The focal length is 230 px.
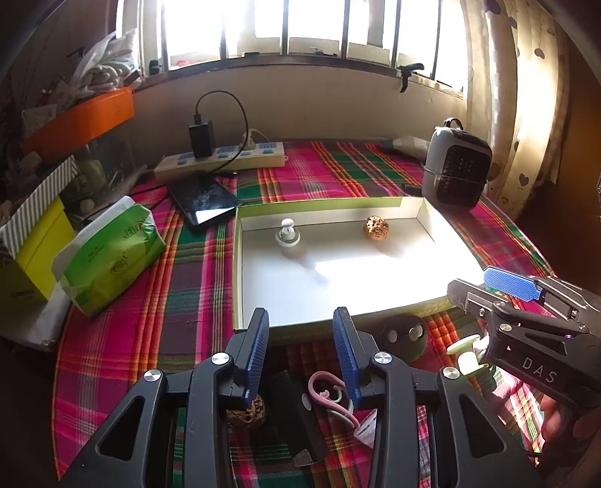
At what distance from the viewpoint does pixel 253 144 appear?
0.396m

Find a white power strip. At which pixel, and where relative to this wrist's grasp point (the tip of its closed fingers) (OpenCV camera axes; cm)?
[222,160], offset (-13.6, -20.1, 23.4)

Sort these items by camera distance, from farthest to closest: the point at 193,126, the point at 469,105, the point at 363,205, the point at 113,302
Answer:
the point at 469,105
the point at 193,126
the point at 363,205
the point at 113,302

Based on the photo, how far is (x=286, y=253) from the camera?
0.238 metres

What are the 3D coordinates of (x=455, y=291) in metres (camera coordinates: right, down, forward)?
(0.105, 0.025, 0.131)

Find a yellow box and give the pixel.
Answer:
(34, 248)

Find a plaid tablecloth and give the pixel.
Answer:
(338, 176)

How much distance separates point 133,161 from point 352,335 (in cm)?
58.8

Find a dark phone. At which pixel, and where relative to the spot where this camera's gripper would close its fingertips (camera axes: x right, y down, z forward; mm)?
[205, 203], offset (-128, -105, 159)

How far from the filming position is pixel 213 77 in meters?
0.368

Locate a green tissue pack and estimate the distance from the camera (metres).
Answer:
[109, 255], 0.181 metres

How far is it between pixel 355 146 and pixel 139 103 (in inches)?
20.78

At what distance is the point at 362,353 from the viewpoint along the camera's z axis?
0.268 feet

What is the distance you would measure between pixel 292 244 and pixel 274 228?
1.65 inches

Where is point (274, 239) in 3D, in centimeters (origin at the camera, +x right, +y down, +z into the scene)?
(-2.8, -1.7, 25.1)

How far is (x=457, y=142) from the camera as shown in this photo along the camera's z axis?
237mm

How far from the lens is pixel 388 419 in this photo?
0.159 feet

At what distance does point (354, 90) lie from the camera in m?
0.439

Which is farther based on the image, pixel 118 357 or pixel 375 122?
pixel 375 122

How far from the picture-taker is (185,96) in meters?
0.378

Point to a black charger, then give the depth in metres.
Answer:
(201,139), 0.348 metres

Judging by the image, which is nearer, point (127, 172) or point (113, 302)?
point (113, 302)

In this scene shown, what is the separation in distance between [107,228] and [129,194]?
214mm
